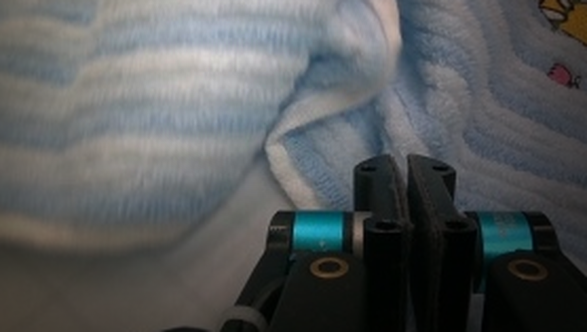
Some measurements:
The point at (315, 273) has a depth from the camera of 6.9 cm.
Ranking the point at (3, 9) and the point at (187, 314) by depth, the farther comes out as the point at (3, 9).
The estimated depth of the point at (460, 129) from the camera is 12.7 cm.
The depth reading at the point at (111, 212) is 11.8 cm.
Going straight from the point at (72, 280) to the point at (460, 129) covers 10.7 cm.
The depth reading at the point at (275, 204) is 12.0 cm.
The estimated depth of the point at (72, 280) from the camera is 11.4 cm.
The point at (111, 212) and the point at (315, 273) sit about 6.8 cm from each other.
